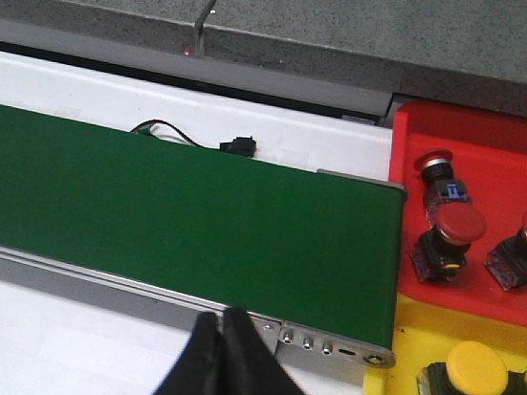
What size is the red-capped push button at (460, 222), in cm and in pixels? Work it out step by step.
Real size ≈ 3.7 cm
Edges: (439, 229), (482, 215)
Apparent size = √((482 − 439)² + (229 − 215)²) = 45 px
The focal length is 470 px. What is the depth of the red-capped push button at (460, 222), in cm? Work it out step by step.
Depth = focal length × real size ÷ apparent size = 470 × 3.7 ÷ 45 = 38.6 cm
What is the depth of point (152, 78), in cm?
61.2
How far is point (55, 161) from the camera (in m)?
0.432
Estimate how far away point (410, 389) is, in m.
0.376
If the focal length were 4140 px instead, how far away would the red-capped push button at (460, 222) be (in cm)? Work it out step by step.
Depth = focal length × real size ÷ apparent size = 4140 × 3.7 ÷ 45 = 340.4 cm
